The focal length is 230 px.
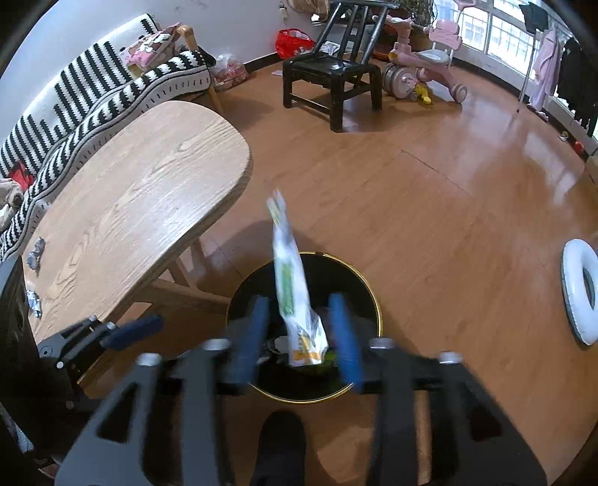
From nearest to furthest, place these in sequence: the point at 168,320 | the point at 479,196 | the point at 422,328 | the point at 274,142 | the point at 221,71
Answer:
the point at 422,328
the point at 168,320
the point at 479,196
the point at 274,142
the point at 221,71

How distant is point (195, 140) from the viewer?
0.283 m

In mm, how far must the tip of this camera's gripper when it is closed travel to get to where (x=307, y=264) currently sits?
280

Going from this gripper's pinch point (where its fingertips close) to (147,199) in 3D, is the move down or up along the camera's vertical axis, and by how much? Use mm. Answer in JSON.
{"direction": "up", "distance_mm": 93}

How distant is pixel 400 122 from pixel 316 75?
0.466m

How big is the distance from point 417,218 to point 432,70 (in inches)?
46.82

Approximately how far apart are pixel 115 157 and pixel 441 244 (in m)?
0.884

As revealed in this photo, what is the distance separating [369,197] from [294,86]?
3.461 feet

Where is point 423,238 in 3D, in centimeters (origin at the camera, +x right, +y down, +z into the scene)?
(38.0, -2.0, 63.6)

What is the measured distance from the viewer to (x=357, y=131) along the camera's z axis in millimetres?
920

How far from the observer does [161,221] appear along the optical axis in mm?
213

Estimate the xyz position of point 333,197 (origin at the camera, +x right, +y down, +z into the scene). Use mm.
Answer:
(112, -160, 752)

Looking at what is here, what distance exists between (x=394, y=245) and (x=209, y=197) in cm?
56.4

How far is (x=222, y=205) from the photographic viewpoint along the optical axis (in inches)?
8.55

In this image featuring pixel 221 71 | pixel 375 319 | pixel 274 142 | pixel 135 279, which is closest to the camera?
pixel 135 279

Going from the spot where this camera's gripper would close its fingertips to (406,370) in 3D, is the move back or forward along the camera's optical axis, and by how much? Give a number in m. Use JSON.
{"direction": "back", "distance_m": 0.066}

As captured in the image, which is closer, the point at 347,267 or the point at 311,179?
the point at 347,267

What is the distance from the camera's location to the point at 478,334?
1.533ft

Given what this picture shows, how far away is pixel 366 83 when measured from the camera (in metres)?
0.874

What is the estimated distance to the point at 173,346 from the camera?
0.563 m

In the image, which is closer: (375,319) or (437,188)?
(375,319)

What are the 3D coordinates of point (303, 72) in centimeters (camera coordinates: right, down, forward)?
(1.7, -80.9, 85.7)

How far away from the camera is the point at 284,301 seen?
11.9cm

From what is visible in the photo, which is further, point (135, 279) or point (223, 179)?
point (223, 179)

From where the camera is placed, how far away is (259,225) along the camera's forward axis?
73.6 cm

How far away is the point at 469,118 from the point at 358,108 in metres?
0.732

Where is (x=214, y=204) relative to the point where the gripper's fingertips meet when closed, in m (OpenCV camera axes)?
(-0.085, -0.076, 0.082)
